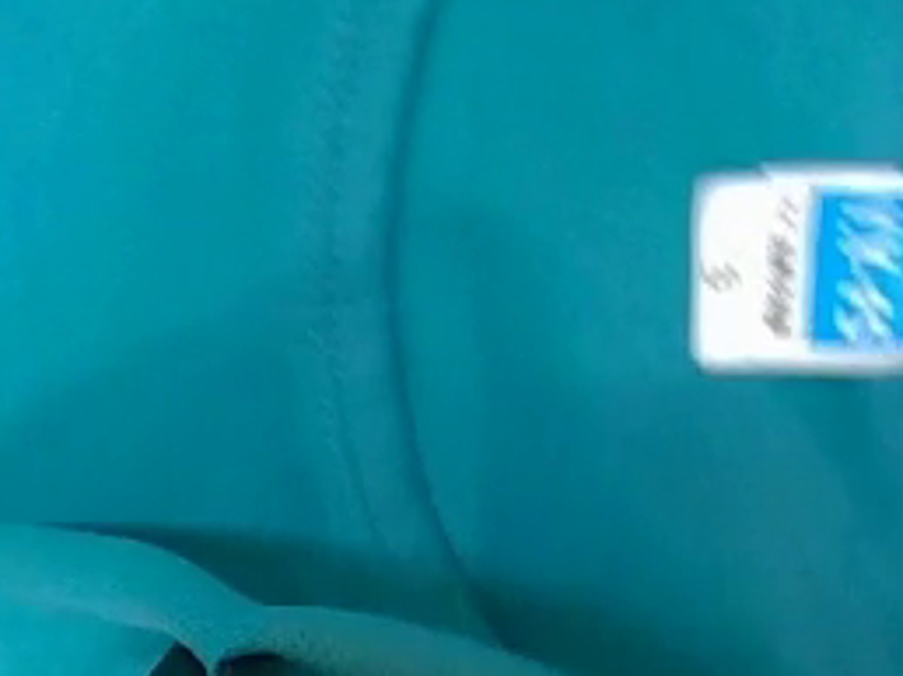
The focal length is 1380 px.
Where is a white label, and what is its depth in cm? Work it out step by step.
Pixel: (810, 274)
Edges: (808, 169), (808, 373)
Size in the image = 373 - 169 = 204 px
True size ~ 2.6 cm
Depth = focal length * true size / size in the image = 1380 * 2.6 / 204 = 17.6 cm
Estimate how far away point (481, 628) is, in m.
0.208
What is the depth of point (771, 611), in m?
0.186
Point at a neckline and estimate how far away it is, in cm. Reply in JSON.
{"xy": [383, 222], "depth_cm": 20.9}
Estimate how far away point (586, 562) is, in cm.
19.9
